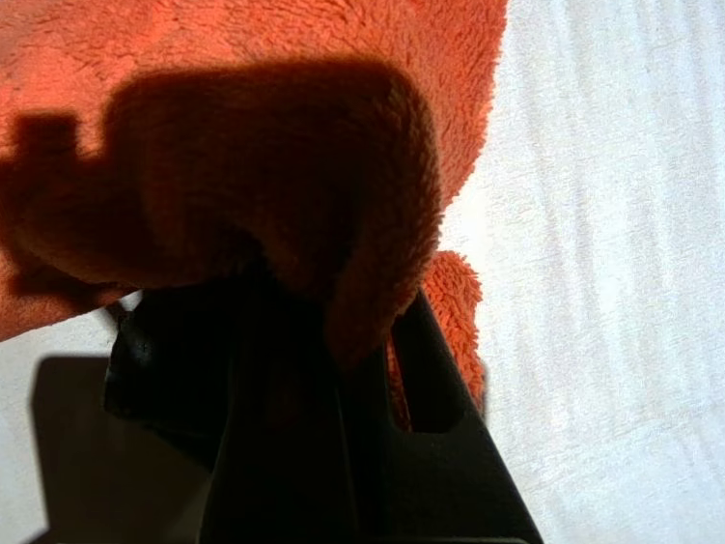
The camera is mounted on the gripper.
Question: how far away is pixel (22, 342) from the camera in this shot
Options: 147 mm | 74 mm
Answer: 147 mm

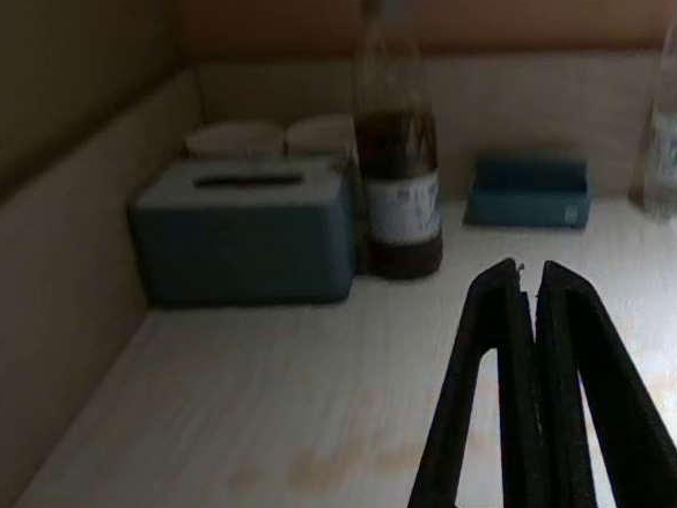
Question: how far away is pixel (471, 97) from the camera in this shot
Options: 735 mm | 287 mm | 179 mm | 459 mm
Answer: 735 mm

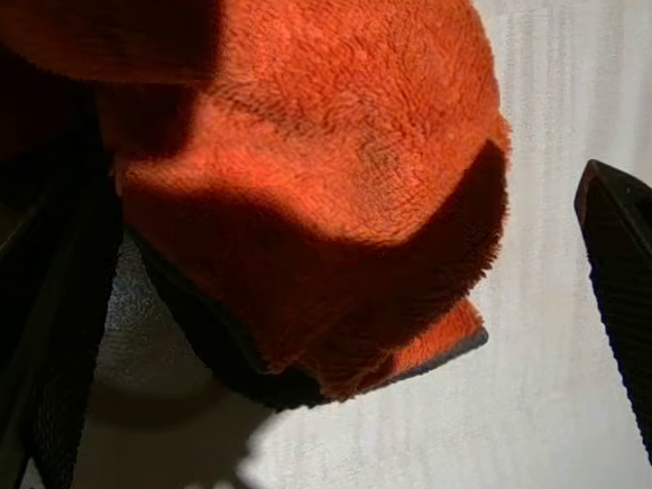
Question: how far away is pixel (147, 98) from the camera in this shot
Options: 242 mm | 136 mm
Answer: 136 mm

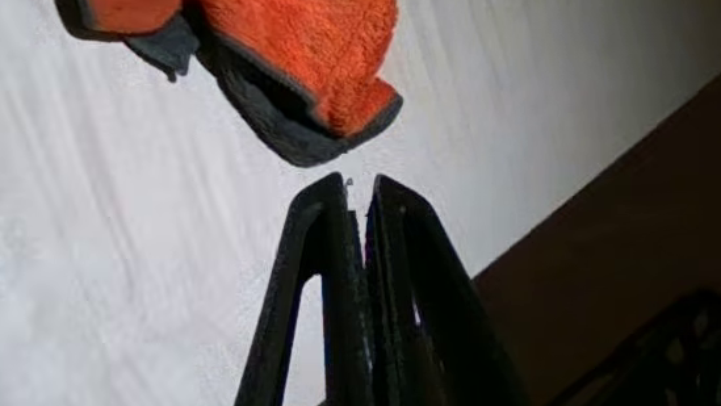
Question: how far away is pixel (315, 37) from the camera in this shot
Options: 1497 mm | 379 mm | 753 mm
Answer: 379 mm

